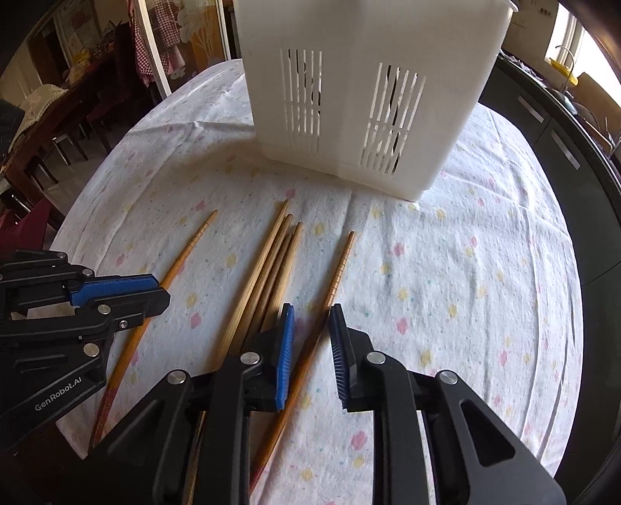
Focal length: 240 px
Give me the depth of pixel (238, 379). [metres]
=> ~0.068 metres
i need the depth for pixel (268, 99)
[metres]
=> ~0.128 metres
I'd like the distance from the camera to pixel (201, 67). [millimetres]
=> ~935 millimetres
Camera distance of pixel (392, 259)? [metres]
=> ~0.145 metres
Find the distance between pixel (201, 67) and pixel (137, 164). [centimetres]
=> ~130.2 centimetres
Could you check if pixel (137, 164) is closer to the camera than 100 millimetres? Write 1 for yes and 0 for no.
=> 0
